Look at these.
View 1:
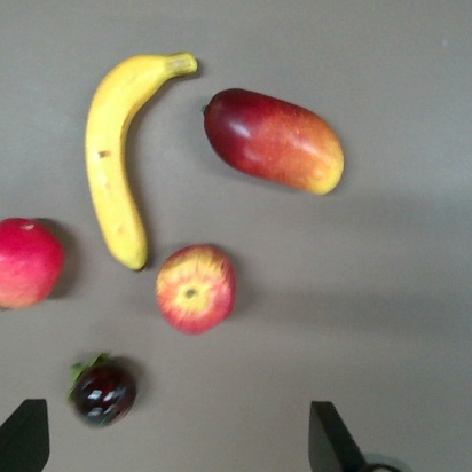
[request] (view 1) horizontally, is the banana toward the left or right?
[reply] left
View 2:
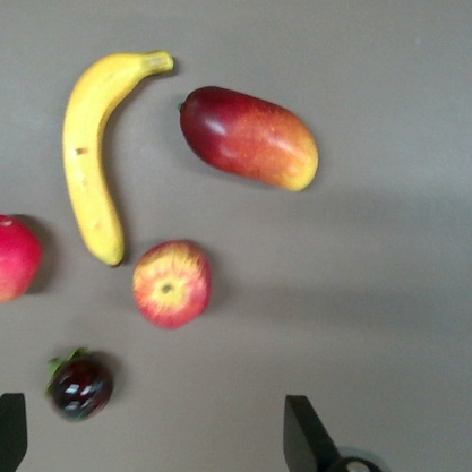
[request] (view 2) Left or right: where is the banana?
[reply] left
